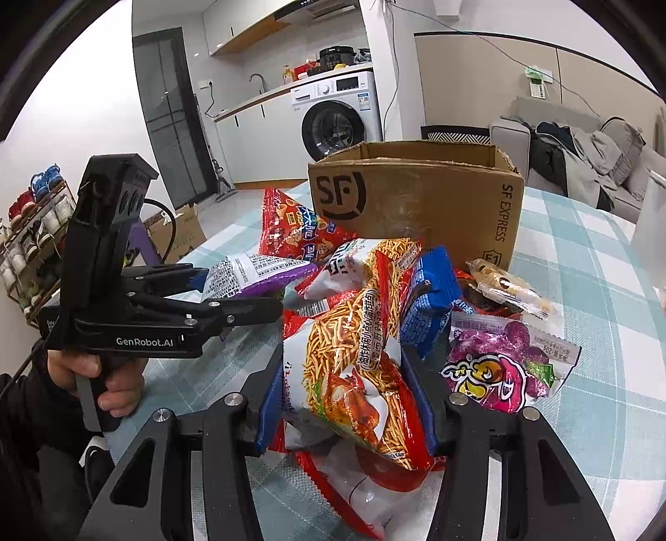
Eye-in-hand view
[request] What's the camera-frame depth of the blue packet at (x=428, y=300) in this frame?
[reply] Approximately 0.144 m
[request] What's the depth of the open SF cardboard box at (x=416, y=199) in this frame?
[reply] Approximately 0.216 m
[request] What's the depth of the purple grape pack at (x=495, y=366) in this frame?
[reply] Approximately 0.108 m
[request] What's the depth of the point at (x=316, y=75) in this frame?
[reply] Approximately 1.333 m
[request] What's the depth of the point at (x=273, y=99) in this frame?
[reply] Approximately 1.633 m
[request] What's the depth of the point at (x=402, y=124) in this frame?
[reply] Approximately 1.377 m
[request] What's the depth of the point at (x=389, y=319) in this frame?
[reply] Approximately 0.105 m
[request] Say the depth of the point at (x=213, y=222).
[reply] Approximately 2.031 m
